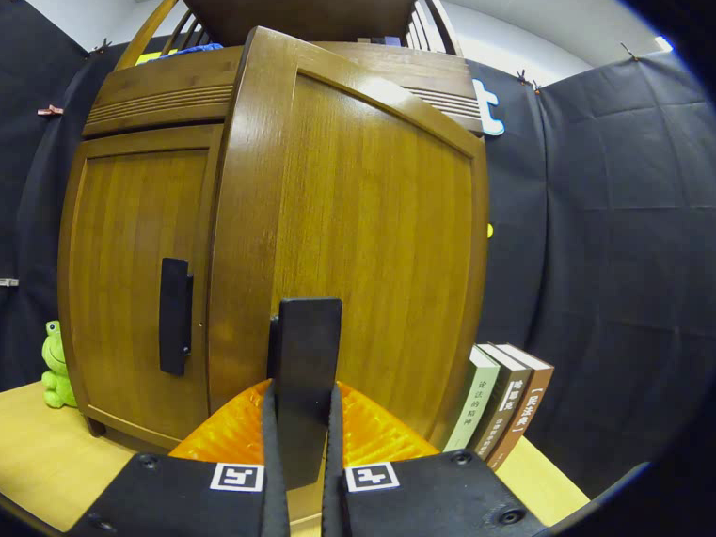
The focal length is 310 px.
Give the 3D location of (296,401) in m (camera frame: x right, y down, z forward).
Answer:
(-0.024, 0.067, 0.119)

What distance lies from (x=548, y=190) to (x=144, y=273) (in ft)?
4.122

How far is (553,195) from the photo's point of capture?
95.5cm

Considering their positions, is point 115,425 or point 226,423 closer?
point 226,423

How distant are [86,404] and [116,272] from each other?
291 mm

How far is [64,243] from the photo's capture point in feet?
0.837

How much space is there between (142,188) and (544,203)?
1.209 m

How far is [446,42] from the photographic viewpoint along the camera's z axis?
335 mm

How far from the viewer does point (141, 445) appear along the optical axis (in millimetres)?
364

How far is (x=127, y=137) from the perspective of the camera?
0.874 feet

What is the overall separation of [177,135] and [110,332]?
29.8 cm

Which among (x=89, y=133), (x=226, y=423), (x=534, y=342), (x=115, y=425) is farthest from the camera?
(x=534, y=342)

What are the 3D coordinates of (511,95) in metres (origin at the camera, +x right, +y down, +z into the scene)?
(0.694, -0.785, 0.951)

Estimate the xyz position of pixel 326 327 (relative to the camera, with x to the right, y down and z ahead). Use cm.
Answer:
(-1.2, 2.8, 12.3)

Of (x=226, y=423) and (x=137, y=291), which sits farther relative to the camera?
(x=137, y=291)

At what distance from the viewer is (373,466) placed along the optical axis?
2.70 inches

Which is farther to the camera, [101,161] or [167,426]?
[167,426]

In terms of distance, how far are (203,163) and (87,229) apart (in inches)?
7.51

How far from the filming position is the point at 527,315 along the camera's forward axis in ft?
3.271

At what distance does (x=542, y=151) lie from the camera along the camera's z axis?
0.963 m

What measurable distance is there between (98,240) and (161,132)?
177mm

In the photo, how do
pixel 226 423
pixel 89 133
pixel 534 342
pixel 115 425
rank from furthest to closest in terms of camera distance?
pixel 534 342, pixel 115 425, pixel 89 133, pixel 226 423

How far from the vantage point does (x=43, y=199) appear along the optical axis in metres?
0.503
